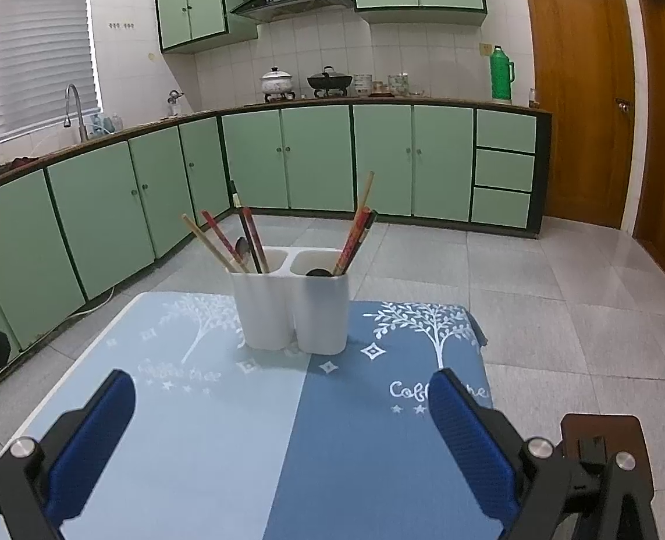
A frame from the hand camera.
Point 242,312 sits 46 cm from the camera.
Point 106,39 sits 171 cm from the camera.
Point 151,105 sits 226 cm from the camera.
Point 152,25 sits 206 cm from the camera.
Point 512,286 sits 156 cm from the camera.
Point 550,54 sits 184 cm from the camera.
